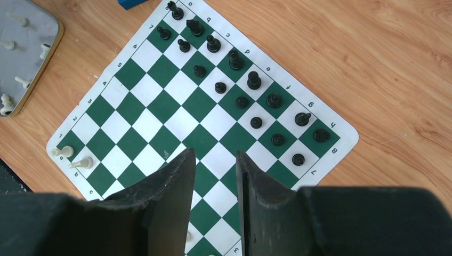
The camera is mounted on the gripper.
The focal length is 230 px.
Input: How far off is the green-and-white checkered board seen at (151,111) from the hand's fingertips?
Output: 213 mm
